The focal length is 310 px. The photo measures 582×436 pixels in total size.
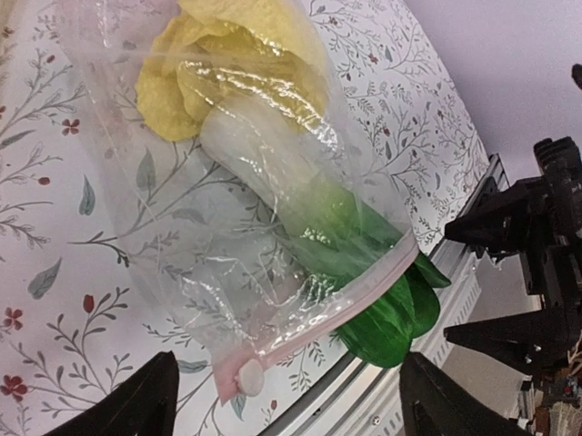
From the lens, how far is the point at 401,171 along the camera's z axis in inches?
13.93

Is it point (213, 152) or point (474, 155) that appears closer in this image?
point (213, 152)

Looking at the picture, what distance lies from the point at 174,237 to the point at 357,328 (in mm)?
150

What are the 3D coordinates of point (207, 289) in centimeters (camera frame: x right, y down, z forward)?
(-5.6, 5.2, 20.7)

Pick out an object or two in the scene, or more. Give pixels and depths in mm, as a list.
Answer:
- zip-top bag (164, 254): 195 mm

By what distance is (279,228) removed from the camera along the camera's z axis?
0.248 meters

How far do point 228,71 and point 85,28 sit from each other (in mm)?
136

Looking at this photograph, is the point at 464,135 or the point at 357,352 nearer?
the point at 357,352

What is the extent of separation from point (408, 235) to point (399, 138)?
0.693 feet

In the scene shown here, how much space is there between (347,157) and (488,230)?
15.4 cm

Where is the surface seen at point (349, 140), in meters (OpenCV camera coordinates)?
(0.064, -0.077, 0.314)

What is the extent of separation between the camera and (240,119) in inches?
7.80

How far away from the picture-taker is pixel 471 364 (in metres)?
0.379

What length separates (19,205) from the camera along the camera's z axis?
14.7cm

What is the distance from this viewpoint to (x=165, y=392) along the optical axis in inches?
3.17

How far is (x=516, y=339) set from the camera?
0.139 meters

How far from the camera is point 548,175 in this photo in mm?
120

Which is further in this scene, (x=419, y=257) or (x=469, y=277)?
(x=469, y=277)
